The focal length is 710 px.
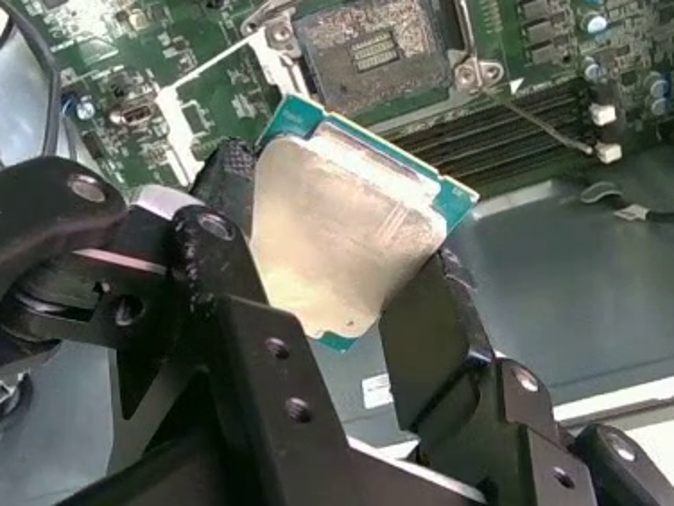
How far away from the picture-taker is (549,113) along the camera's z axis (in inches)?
13.23

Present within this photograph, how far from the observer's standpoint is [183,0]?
303 millimetres

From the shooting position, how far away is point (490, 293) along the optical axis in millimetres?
312

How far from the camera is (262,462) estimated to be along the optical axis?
0.069 m

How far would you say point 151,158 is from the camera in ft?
1.124

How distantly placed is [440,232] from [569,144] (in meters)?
0.221

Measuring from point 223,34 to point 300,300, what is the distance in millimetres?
191

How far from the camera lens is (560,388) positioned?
0.254 metres

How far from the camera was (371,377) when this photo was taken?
11.39 inches

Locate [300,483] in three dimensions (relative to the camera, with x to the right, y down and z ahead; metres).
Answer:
(-0.004, 0.022, 0.068)

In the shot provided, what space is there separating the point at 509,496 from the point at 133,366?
5.7cm

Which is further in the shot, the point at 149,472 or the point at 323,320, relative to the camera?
the point at 323,320

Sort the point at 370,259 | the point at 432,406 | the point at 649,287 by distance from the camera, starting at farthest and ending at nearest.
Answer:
the point at 649,287
the point at 370,259
the point at 432,406

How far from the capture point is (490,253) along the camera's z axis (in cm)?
33.4

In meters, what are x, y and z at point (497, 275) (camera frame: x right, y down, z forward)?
(0.070, 0.010, 0.320)

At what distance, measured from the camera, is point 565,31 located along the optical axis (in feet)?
1.043

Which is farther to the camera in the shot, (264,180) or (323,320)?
(323,320)

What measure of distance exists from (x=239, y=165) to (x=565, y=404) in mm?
153

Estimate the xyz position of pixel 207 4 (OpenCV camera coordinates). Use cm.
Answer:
(-5.5, -10.4, 29.9)

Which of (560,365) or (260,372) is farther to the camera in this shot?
(560,365)

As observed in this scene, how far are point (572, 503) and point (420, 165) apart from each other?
73 millimetres

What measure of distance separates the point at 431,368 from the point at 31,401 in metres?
0.288

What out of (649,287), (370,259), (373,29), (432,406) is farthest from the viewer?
(373,29)
